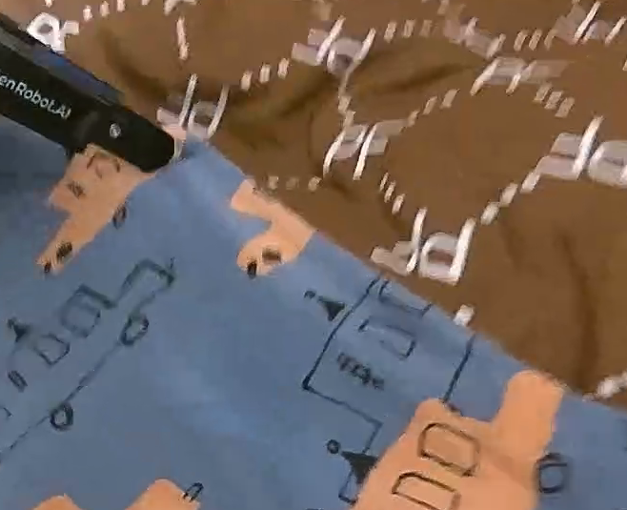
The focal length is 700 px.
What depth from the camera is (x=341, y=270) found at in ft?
0.740

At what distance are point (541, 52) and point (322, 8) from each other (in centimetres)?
11.3

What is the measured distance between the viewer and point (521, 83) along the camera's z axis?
27.6 centimetres

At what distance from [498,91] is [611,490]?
0.171 meters

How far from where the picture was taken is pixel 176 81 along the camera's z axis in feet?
1.075

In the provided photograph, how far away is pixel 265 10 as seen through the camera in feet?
1.134

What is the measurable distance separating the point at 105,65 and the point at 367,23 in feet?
0.428

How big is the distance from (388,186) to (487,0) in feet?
0.579

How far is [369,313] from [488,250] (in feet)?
0.138

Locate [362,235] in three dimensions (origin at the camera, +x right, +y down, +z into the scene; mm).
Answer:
(16, -6, 241)

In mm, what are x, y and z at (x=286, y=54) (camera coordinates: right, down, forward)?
(-15, -93, 325)

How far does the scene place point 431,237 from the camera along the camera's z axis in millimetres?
228

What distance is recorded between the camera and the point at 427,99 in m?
0.287

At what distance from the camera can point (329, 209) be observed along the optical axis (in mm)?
260

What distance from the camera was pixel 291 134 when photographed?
1.008 ft

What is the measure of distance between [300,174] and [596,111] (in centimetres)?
11.7

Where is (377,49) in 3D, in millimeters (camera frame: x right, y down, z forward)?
(27, -97, 326)

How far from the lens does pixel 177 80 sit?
328mm
